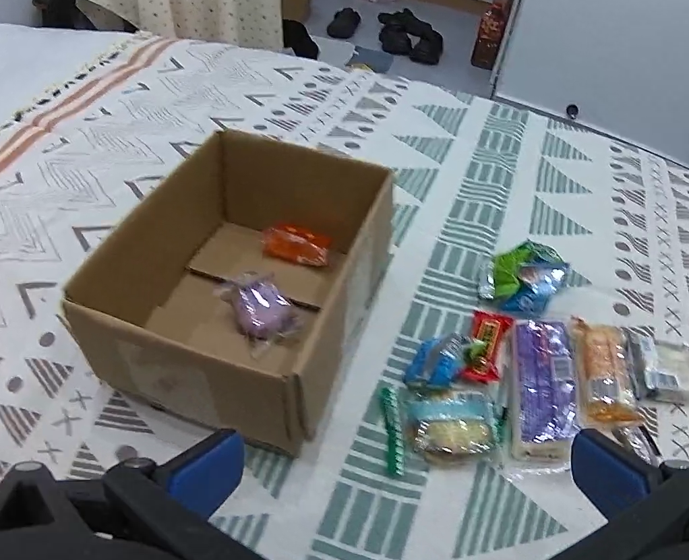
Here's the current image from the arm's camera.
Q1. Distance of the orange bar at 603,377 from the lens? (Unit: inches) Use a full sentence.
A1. From the viewpoint of this photo, the orange bar at 603,377 is 12.8 in away.

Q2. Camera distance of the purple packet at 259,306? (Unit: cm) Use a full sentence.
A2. The distance from the camera to the purple packet at 259,306 is 34.2 cm.

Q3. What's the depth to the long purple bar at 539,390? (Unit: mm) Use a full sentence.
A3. The long purple bar at 539,390 appears at a camera distance of 315 mm.

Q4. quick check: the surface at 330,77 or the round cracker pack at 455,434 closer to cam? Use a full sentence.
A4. The nearer to the camera, of the surface at 330,77 and the round cracker pack at 455,434, is the round cracker pack at 455,434.

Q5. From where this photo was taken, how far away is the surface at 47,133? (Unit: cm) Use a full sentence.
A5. The surface at 47,133 appears at a camera distance of 55.9 cm.

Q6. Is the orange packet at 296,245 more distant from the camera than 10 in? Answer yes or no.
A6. yes

